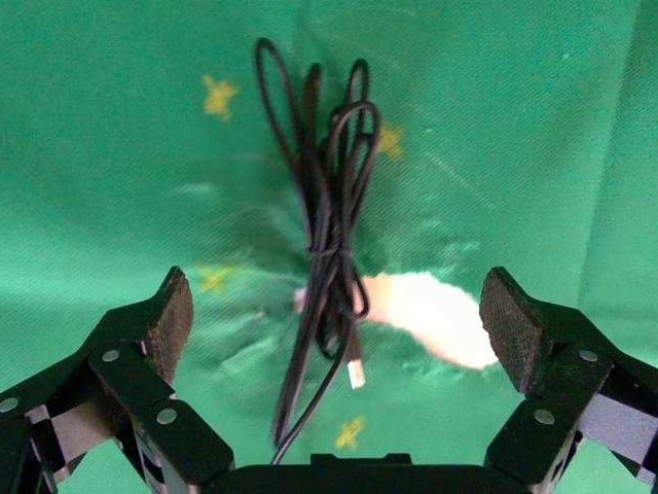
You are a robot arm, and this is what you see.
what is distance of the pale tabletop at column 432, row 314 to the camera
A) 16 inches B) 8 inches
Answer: B
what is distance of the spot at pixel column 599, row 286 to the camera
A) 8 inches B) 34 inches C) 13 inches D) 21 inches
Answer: A
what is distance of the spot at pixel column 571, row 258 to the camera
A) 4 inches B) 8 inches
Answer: B
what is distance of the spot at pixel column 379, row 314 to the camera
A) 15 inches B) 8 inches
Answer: B
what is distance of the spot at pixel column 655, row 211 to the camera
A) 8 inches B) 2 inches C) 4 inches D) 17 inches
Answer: A
